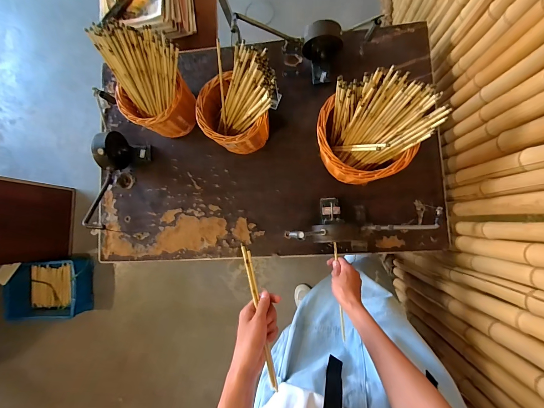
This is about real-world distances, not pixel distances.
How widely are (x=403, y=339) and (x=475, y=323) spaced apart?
7.26 inches

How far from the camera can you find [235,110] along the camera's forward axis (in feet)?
2.312

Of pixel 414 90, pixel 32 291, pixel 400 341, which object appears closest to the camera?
pixel 414 90

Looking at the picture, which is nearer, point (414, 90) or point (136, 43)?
point (414, 90)

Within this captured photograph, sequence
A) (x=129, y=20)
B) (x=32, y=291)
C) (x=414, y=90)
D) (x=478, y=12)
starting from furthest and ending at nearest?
1. (x=32, y=291)
2. (x=129, y=20)
3. (x=478, y=12)
4. (x=414, y=90)

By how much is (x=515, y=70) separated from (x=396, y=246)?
45.2 cm

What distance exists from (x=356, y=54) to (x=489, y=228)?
57.0 centimetres

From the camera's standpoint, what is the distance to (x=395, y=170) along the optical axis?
1.916ft

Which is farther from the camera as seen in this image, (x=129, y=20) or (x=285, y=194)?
(x=129, y=20)

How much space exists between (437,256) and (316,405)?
62.2 cm

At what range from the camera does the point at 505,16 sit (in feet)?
1.908

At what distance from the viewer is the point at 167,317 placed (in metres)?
1.777

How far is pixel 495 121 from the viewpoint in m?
0.599

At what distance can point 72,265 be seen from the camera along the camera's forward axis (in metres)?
1.567

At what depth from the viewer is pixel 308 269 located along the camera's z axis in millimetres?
1534

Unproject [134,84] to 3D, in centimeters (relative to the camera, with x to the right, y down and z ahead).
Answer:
(-34.0, -29.5, 68.8)

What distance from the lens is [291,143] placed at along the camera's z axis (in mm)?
788

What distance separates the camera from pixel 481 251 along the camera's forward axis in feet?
2.105

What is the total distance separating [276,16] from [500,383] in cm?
194.3

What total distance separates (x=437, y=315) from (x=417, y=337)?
292 millimetres

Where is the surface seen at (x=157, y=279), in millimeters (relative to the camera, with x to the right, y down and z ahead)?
(-690, 453, 1673)

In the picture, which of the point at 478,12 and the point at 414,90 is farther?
the point at 478,12

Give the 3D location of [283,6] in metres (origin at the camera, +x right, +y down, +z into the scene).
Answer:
(0.071, -1.191, 1.679)
